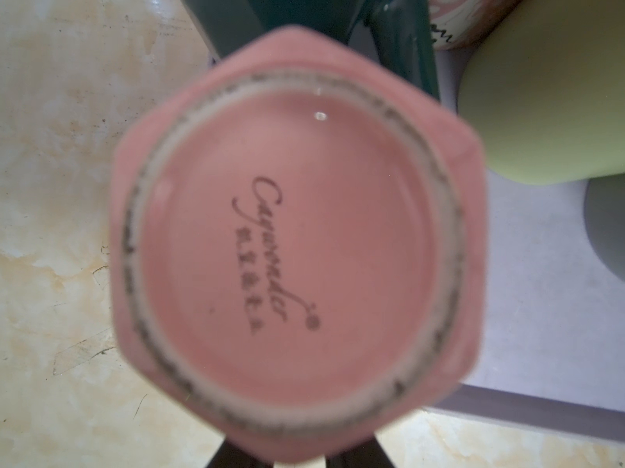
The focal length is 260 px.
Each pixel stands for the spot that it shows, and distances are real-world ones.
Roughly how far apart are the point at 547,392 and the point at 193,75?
253mm

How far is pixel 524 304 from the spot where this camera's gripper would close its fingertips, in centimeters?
12.7

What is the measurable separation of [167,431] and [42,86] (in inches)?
8.35

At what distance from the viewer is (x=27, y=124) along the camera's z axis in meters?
0.148

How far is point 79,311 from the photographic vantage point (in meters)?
0.155

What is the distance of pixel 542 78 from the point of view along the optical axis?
0.322 ft

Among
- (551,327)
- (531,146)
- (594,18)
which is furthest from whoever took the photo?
(551,327)

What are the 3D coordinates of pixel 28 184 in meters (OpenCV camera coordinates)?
(-0.177, -0.029, 0.151)

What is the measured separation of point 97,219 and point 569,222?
0.262 m

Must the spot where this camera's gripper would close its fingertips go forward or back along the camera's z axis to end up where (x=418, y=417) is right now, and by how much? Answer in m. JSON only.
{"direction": "forward", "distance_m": 0.057}

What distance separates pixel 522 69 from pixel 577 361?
0.462ft

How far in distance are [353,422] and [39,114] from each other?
0.738ft

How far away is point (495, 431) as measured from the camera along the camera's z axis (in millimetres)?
154

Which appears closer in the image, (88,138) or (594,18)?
(594,18)

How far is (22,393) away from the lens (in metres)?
0.160

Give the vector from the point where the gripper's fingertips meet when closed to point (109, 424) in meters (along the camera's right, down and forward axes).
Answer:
(-0.120, 0.064, 0.062)

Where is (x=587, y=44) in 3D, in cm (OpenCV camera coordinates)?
(8.3, -5.4, 8.2)

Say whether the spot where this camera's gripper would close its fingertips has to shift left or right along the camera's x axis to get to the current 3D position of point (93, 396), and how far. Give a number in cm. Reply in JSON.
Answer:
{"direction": "left", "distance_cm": 13.1}

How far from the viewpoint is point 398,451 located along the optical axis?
0.510ft

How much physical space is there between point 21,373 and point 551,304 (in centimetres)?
31.3

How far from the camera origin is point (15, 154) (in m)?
0.150

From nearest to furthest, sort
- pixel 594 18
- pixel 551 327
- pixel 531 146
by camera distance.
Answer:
pixel 594 18, pixel 531 146, pixel 551 327

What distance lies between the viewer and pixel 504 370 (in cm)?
14.8

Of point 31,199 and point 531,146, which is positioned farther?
point 31,199

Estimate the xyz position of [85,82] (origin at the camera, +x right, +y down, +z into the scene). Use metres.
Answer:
(-0.137, -0.086, 0.146)

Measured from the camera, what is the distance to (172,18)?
14.3 cm

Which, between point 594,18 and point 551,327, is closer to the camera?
point 594,18
